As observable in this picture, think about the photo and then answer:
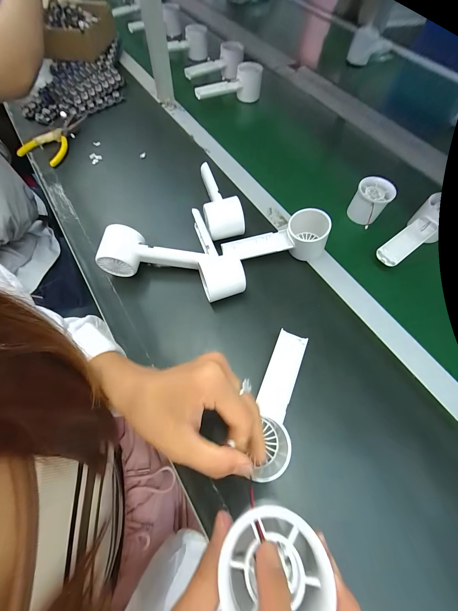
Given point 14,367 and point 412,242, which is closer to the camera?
point 14,367

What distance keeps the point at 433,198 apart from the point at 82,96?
0.719 m

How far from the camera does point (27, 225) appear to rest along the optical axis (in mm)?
565

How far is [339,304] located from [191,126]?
0.495 meters

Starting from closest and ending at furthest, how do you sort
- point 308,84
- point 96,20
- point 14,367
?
1. point 14,367
2. point 96,20
3. point 308,84

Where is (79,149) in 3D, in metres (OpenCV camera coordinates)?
(-0.297, -0.309, 0.493)

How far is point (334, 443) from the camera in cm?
29.4

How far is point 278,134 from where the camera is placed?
71.3 cm

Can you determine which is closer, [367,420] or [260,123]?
[367,420]

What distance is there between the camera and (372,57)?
26.38 inches

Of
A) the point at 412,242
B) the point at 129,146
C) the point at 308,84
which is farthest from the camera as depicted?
the point at 308,84

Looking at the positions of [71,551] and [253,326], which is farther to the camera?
[253,326]

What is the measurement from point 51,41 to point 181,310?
27.91 inches

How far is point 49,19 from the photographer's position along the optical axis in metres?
0.559

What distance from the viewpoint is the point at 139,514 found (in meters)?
0.304

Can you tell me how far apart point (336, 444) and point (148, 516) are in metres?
0.248

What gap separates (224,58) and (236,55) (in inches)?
1.13

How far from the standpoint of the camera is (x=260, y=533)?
13.7 centimetres

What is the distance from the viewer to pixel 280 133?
710 millimetres

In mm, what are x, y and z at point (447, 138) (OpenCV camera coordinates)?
(486, -371, 551)

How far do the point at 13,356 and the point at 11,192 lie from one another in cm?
54.8

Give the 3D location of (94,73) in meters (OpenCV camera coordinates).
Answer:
(-0.305, -0.528, 0.562)

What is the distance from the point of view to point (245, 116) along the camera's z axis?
0.632 meters
